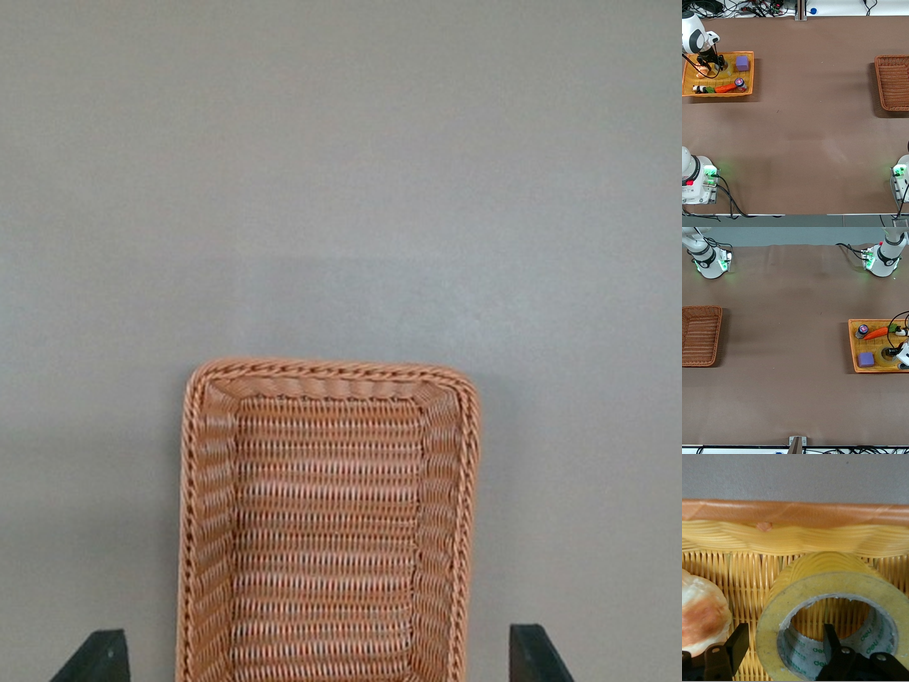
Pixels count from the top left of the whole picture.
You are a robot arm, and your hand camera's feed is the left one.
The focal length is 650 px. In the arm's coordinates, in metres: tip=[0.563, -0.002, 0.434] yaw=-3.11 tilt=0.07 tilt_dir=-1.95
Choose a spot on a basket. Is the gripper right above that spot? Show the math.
Basket: pixel (325, 559)
Where the gripper would land: (334, 442)
Error right in the image: about -0.008 m
Error up in the image: about -0.109 m
Image right, in the arm's axes = (cos(yaw), sin(yaw)) = (cos(-3.11), sin(-3.11)) = (-1.000, -0.032)
Image up, in the arm's axes = (-sin(yaw), cos(yaw)) = (0.032, -1.000)
Move = error right * image right + error up * image up = -0.008 * (-1.000, -0.032) + (-0.109) * (0.032, -1.000) = (0.005, 0.109) m
New position = tip + move = (0.563, -0.002) + (0.005, 0.109) = (0.568, 0.107) m
Distance to move = sqrt(0.005^2 + 0.109^2) = 0.109 m
Lined up (within 0.02 m)? 0.109 >= 0.02, so no
